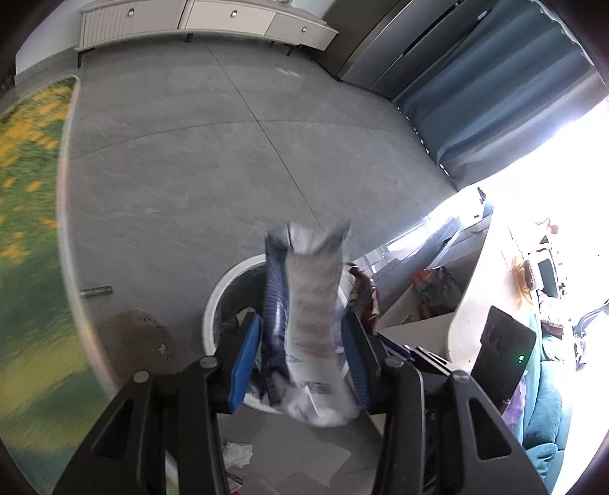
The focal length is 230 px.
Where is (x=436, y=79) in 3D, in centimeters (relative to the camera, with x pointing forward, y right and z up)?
(143.1, 125.9, 165.4)

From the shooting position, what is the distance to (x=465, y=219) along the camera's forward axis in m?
1.714

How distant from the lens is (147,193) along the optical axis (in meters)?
0.543

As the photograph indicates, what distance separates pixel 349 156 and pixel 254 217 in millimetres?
659

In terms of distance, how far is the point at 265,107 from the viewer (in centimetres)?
91.7

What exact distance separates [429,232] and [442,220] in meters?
0.305

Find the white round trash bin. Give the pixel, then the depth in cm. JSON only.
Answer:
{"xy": [217, 300], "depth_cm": 29.4}

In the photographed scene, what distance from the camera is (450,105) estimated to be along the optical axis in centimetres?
145.2

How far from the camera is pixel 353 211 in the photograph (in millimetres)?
923

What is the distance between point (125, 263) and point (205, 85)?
88.5 cm

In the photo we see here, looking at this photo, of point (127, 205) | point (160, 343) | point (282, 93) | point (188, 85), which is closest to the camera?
point (160, 343)

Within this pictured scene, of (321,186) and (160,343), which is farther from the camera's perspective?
(321,186)

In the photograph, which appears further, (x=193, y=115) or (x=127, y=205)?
(x=193, y=115)

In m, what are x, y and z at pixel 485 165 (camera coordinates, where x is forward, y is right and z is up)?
(1.508, 1.674, 0.830)

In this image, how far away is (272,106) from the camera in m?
0.945

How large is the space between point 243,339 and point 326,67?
210.6 cm

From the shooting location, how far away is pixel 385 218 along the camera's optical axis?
3.359ft

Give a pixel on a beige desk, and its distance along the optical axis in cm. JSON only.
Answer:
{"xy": [467, 315], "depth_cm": 33.3}

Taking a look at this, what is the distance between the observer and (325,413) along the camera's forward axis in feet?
0.312
